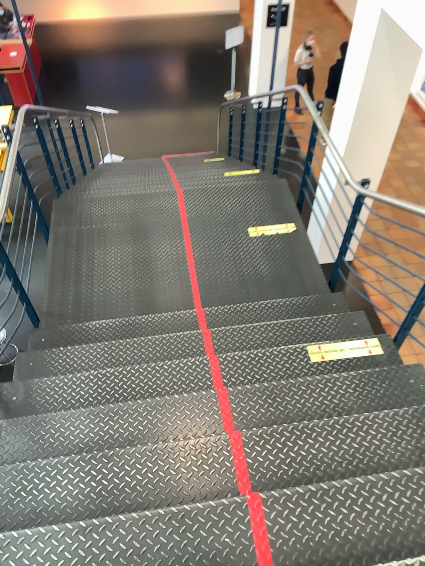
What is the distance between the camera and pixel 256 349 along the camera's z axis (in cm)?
268

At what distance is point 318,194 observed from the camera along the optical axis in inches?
148

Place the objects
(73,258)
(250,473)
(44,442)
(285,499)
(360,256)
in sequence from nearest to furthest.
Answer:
(285,499)
(250,473)
(44,442)
(360,256)
(73,258)

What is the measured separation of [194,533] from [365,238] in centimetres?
214

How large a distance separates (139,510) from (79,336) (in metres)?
1.59

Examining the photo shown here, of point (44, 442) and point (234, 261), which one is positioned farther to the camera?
point (234, 261)

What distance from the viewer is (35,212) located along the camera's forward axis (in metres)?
3.60

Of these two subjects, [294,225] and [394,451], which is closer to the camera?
[394,451]

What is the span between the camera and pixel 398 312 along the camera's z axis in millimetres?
2660

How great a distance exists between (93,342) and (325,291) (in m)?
1.67

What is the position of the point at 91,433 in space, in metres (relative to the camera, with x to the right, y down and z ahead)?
(-0.54, 0.70, 2.10)

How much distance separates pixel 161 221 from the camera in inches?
159

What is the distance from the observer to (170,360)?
264 centimetres

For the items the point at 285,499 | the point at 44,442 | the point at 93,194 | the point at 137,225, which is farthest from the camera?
the point at 93,194

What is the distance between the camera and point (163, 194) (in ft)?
14.4

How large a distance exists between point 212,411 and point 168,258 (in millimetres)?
1793

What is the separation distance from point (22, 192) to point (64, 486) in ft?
7.64

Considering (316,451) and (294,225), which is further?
(294,225)

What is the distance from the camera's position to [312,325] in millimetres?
2934

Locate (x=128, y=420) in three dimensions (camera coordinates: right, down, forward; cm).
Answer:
(-39, 67, 217)

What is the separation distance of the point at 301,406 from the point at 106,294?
187 centimetres

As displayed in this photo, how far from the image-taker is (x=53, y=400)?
2359 millimetres

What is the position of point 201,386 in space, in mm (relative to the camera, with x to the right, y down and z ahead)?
(-51, 555, 2359)
